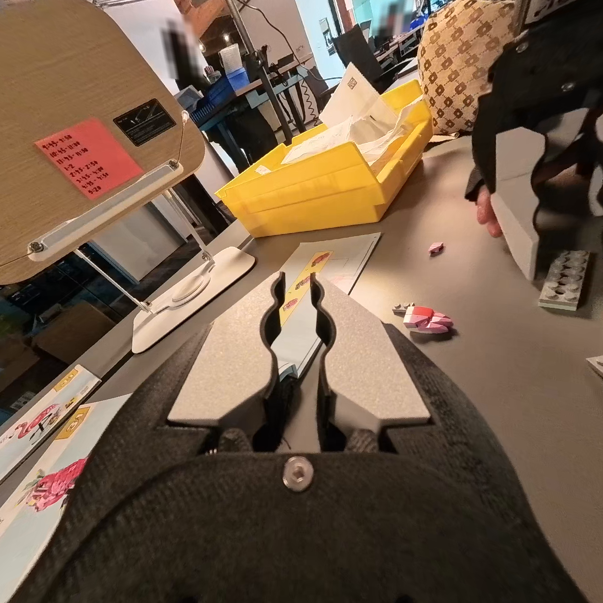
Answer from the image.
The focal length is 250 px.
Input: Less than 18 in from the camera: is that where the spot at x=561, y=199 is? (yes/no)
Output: Yes.
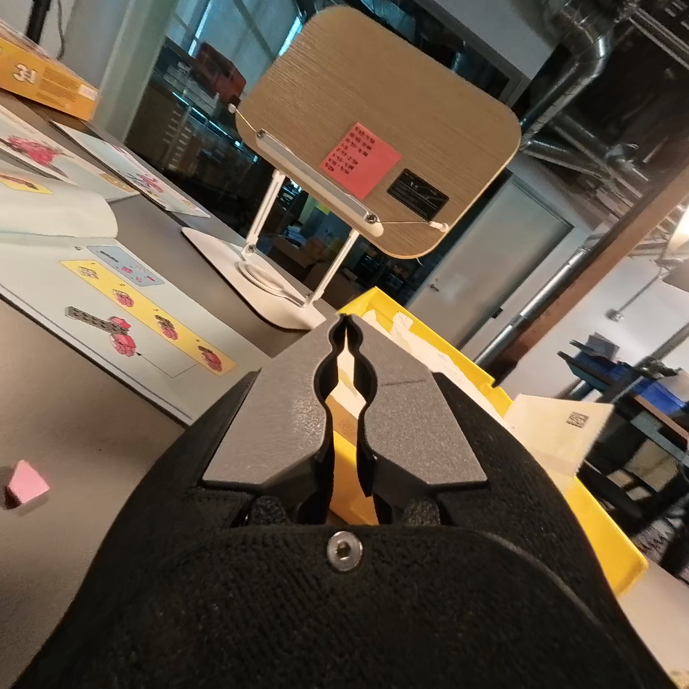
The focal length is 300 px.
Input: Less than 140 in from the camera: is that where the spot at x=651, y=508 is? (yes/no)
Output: Yes.
